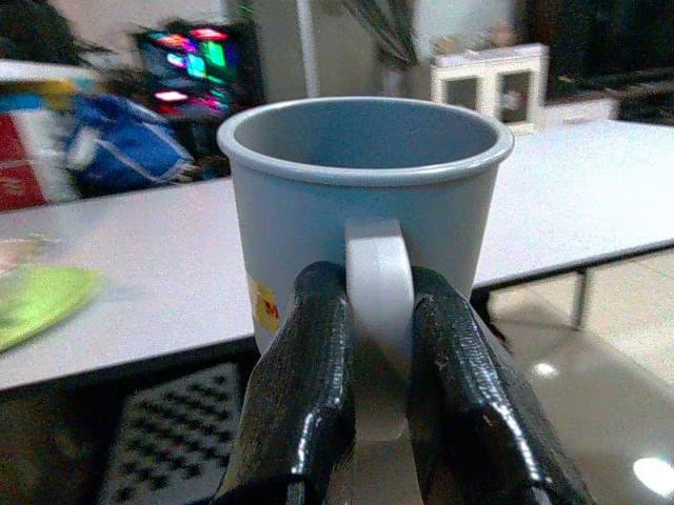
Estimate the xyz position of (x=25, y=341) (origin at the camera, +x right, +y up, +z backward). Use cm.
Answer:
(-28.9, -8.6, -39.5)

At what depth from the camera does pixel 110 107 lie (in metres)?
1.02

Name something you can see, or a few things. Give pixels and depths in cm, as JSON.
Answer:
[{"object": "blue-grey cup", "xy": [363, 205], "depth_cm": 9.4}]

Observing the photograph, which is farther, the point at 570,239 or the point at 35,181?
the point at 35,181

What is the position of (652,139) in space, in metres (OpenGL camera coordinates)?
(0.617, 0.214, -0.832)

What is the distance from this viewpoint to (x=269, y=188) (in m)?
0.10

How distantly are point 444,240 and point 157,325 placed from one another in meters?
0.35

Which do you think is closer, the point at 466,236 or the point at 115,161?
the point at 466,236

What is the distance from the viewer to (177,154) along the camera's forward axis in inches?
41.61

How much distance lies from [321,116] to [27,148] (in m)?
1.04

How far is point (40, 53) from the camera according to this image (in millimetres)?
1072

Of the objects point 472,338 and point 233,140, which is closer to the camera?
point 472,338

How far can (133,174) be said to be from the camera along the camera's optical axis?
3.366 ft

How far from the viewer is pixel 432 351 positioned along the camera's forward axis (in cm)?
6.4

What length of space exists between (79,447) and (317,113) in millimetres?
938

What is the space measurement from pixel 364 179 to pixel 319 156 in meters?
0.08

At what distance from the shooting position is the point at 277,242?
111 mm

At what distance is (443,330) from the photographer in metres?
0.07
